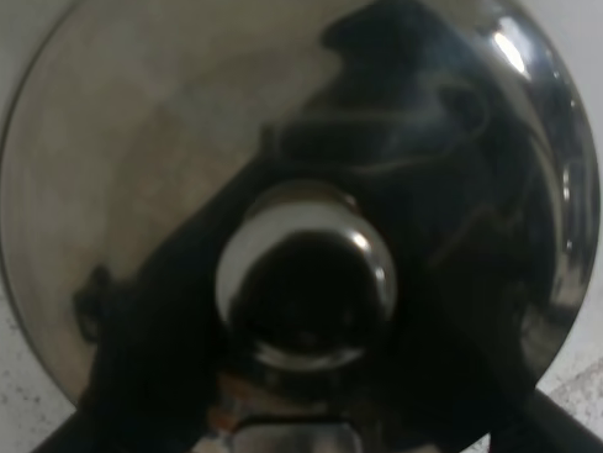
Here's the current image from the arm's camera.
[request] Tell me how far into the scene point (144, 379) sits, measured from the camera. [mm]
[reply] About 103 millimeters.
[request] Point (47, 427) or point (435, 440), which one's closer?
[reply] Should be point (435, 440).
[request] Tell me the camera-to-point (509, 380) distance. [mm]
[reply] It's about 105 millimeters away.
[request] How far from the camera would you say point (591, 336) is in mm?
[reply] 191 millimeters.
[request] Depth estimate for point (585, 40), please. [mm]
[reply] 173 millimeters or so.
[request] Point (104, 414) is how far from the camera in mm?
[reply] It's about 105 millimeters away.
